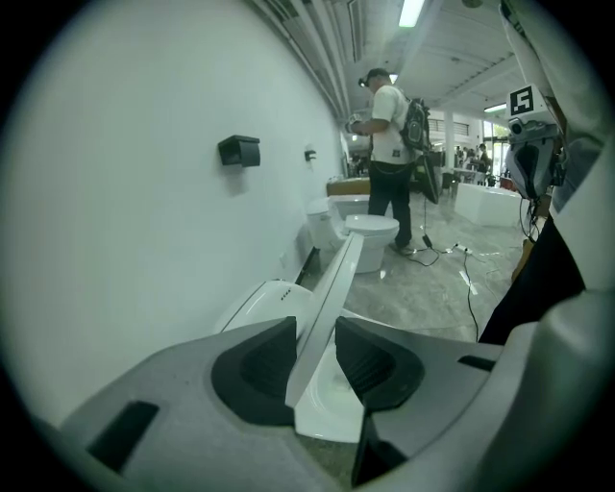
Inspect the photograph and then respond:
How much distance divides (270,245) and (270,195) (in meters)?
0.315

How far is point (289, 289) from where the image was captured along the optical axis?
17.88 inches

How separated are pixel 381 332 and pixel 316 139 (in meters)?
2.378

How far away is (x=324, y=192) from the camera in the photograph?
2.203m

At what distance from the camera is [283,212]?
3.378 ft

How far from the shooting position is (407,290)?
992 mm

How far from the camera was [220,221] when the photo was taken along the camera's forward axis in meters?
0.531

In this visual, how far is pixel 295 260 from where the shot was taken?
1.202 metres

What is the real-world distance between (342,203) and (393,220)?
2.455 feet

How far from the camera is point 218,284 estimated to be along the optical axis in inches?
20.29

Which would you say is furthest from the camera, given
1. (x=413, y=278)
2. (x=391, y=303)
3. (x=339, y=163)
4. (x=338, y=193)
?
(x=339, y=163)

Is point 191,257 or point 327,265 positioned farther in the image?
point 327,265

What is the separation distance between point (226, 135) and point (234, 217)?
1.247 feet

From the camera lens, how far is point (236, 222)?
617 mm

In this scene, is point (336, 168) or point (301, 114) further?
point (336, 168)

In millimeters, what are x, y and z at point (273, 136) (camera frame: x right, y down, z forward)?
(-272, -761, 852)

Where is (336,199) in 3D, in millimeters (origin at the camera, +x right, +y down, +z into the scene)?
(313, -615, 1828)
